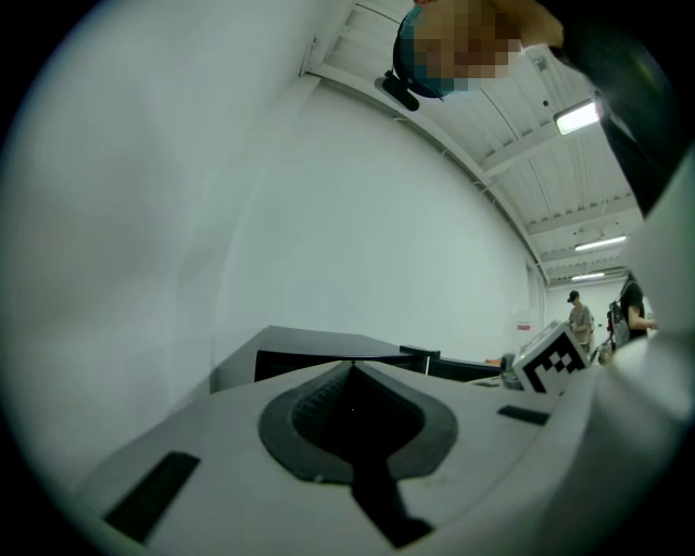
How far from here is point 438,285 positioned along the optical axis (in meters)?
1.01

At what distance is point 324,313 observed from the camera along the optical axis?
65.5 centimetres

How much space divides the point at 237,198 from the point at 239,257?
237 millimetres

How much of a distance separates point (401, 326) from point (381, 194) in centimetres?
75.1

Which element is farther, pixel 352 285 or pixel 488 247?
pixel 488 247

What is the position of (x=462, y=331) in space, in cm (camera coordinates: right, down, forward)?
(89.1, 42.5, 109.7)

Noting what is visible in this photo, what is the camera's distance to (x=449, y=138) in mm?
1292

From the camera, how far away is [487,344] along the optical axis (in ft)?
4.19

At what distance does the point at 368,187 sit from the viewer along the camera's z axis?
84.6cm

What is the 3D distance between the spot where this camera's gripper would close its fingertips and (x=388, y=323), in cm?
74.0

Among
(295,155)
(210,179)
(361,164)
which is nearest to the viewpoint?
(210,179)

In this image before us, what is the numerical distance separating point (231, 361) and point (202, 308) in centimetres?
19.8

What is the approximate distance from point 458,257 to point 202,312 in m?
1.59

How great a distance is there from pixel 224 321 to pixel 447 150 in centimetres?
247.7

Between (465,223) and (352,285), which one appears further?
(465,223)

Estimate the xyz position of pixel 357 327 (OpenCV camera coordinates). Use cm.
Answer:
(4.4, 22.4, 71.4)

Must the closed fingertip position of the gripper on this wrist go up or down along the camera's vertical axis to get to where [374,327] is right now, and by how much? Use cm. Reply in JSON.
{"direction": "down", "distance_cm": 18.5}

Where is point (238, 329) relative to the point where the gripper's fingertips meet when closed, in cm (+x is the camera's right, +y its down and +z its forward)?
(-38.4, 12.5, 37.8)

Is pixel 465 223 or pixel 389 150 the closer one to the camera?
pixel 389 150

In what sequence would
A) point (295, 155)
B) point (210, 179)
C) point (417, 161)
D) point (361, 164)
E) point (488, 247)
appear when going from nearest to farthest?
point (210, 179) < point (295, 155) < point (361, 164) < point (417, 161) < point (488, 247)

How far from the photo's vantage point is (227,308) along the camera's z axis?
18.99 inches

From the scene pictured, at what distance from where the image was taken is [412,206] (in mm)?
992

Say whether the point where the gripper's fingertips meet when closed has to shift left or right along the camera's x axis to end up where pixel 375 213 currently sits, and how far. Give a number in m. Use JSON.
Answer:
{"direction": "right", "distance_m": 0.138}

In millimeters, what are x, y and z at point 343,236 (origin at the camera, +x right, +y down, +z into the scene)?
(-20, -191, 739)

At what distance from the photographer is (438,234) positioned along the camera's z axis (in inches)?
42.55

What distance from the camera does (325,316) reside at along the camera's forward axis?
65.3 centimetres

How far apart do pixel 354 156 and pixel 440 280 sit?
0.96 meters
